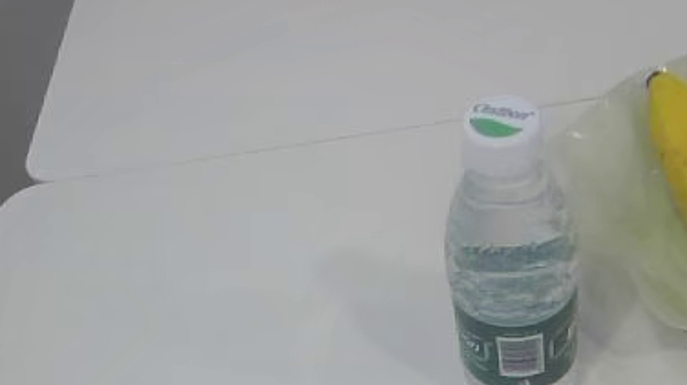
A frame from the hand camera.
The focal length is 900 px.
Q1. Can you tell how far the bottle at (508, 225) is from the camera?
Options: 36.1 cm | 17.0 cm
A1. 36.1 cm

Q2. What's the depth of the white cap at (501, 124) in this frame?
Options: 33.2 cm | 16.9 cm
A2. 33.2 cm

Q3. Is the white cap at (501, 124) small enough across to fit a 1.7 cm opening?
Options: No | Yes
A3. No

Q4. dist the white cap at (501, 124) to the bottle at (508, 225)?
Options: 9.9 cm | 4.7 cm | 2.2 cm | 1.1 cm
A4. 4.7 cm

